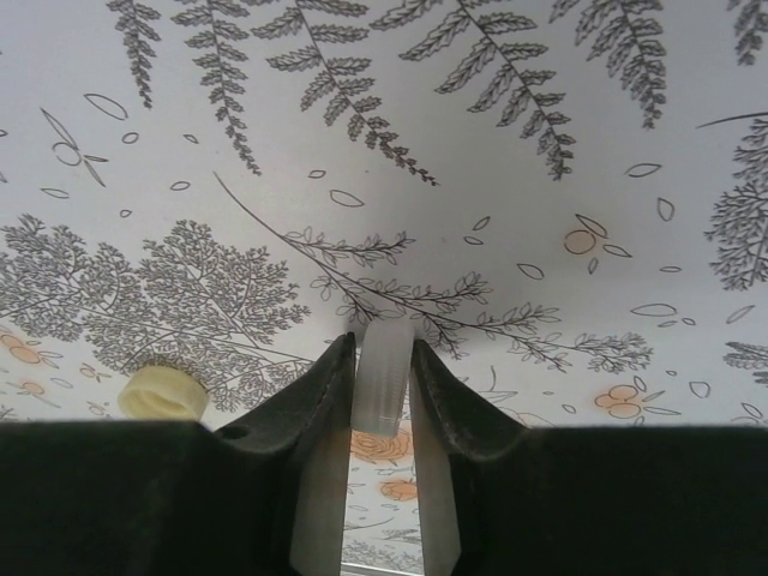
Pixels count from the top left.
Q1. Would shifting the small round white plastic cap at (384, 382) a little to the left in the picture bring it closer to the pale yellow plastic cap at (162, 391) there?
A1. Yes

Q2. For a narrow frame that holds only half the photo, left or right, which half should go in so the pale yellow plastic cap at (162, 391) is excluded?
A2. Right

